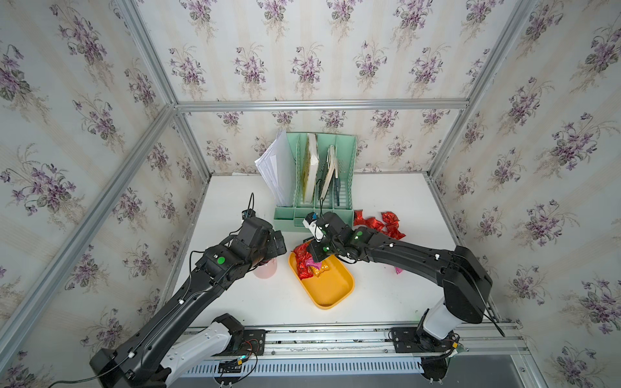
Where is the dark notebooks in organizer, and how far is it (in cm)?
(330, 172), 97.7 cm
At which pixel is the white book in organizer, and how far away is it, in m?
(311, 158), 0.910 m
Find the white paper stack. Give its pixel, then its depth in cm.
(277, 164), 92.0 cm
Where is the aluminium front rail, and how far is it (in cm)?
(476, 338), 76.5 cm
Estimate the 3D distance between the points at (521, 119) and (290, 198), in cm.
88.0
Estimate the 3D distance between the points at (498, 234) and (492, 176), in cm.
21.7
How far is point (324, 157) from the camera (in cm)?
101.6
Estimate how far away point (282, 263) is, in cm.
92.1
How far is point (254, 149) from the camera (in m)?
1.159
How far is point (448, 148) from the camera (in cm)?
114.1
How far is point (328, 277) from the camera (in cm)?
87.8
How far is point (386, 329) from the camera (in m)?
0.782
